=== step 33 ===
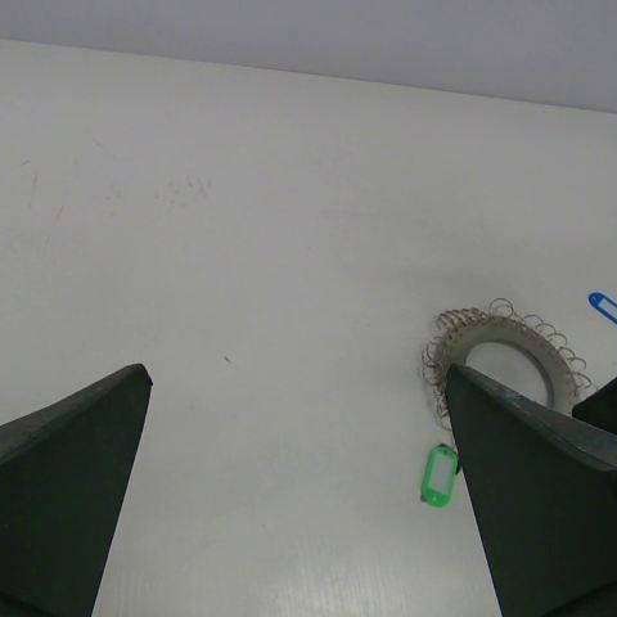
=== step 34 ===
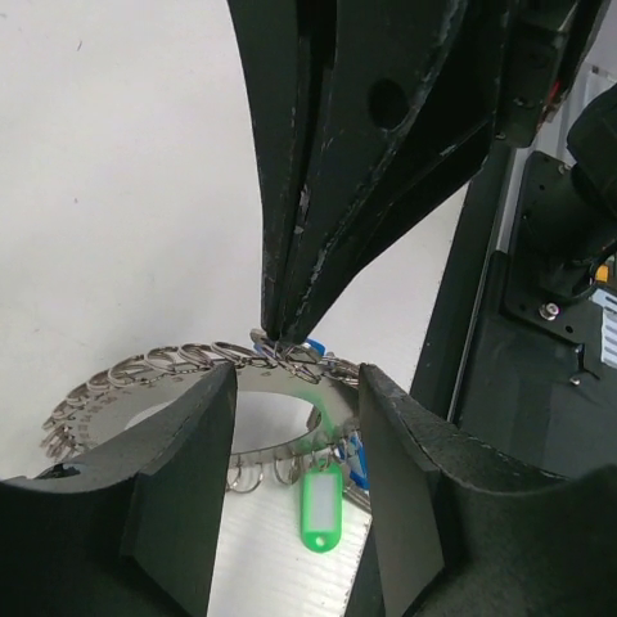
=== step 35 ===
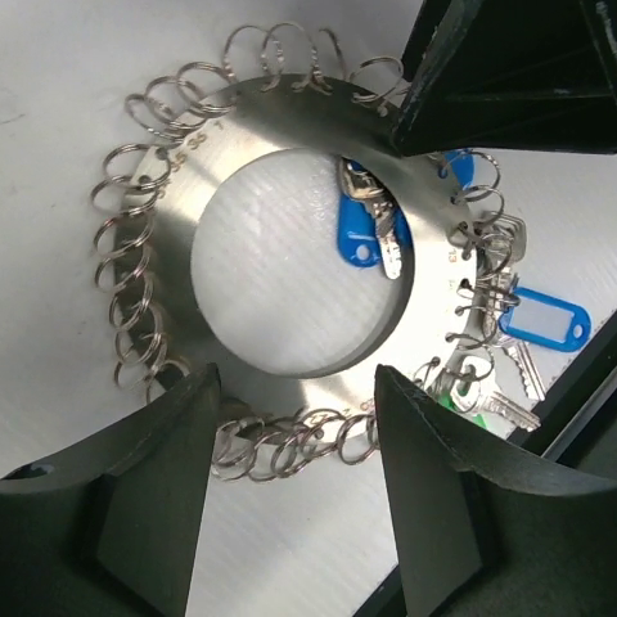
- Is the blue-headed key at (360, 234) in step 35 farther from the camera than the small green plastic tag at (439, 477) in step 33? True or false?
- False.
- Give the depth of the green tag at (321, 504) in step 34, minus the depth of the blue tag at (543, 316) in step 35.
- 0.058 meters.
